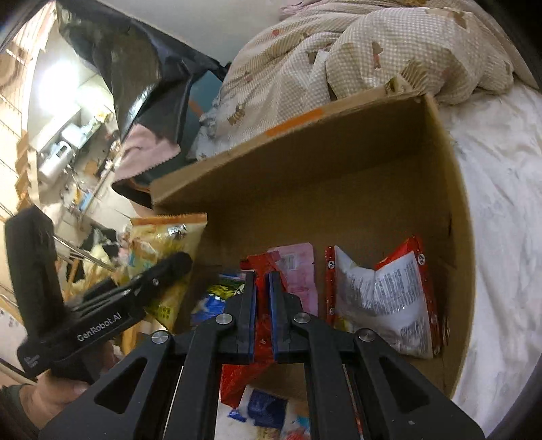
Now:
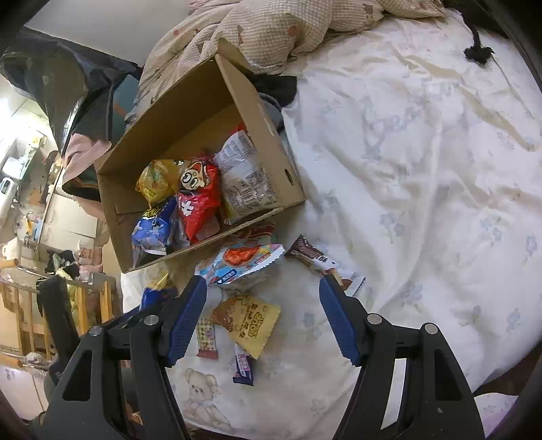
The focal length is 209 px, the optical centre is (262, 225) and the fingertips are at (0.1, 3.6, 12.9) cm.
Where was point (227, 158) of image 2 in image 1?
[384, 299]
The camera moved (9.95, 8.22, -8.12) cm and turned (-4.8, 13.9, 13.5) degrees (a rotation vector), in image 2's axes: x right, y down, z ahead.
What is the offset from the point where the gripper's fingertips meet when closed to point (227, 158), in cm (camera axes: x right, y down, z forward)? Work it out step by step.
Match in image 1: (384, 299)
Lens distortion: too large to triangulate
Depth ≈ 20.8 cm
Right of the camera ≈ -3.7 cm
Down from the camera ≈ -6.9 cm
From the fingertips = (right, down, depth) − fingertips = (-3.7, -6.9, 20.8) − (0.1, 3.6, 12.9) = (-3.8, -10.5, 7.9) cm
Between the fingers? no
